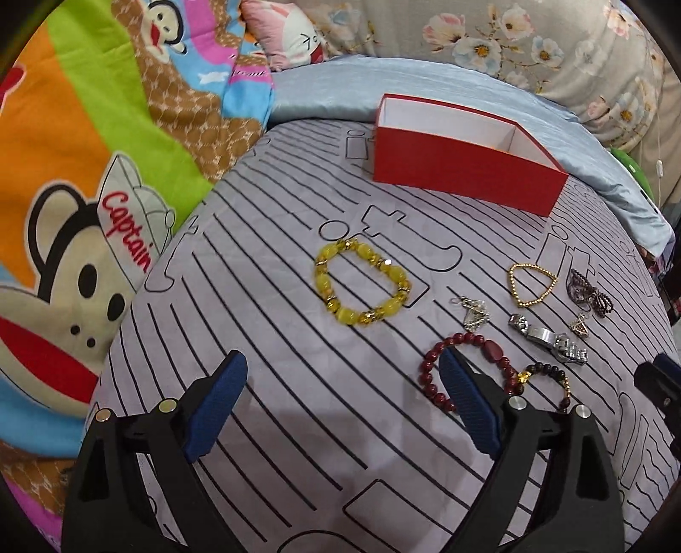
(1) Depth estimate for the spot at pixel (153, 255), please.
1: 36.8 centimeters 2: 20.9 centimeters 3: 11.9 centimeters
Solution: 2
(2) does the camera sit more than 21 centimeters from the spot at pixel (347, 364)
1: Yes 2: No
Solution: 2
(3) What distance is the spot at pixel (176, 358) from the camera at?
1: 14.6 centimeters 2: 55.9 centimeters 3: 28.6 centimeters 4: 109.3 centimeters
Solution: 1
(4) Could you tell me how far apart the spot at pixel (513, 340) and the spot at pixel (347, 364) really are?
1: 12.0 centimeters 2: 8.6 centimeters
Solution: 1
(5) How far into the scene is the spot at pixel (507, 109), counting from the camera?
1: 47.8 centimeters 2: 97.7 centimeters
Solution: 1
